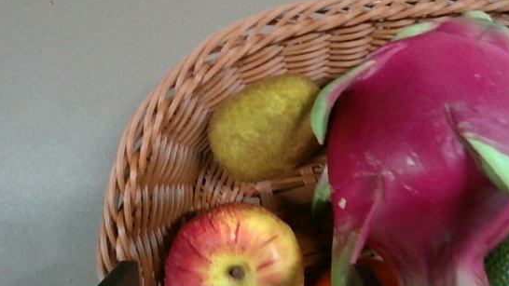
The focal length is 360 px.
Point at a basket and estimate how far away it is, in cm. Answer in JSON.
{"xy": [167, 177], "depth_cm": 19.3}
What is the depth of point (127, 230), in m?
0.17
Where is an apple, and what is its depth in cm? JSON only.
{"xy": [233, 281], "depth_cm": 16.9}
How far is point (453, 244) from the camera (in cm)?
13.1
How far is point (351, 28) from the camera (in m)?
0.19
